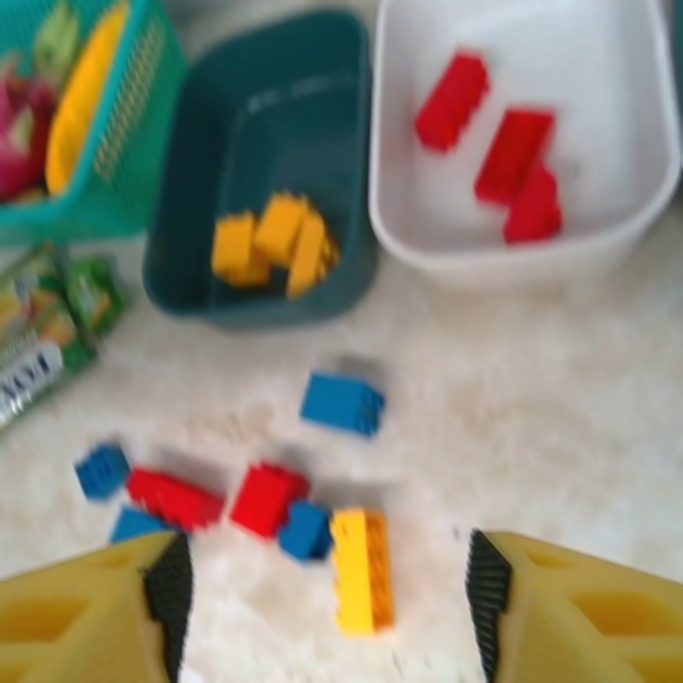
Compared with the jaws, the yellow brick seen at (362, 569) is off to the right.
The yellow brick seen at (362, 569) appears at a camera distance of 303 mm.
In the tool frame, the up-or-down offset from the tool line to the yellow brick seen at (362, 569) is 168 mm down.
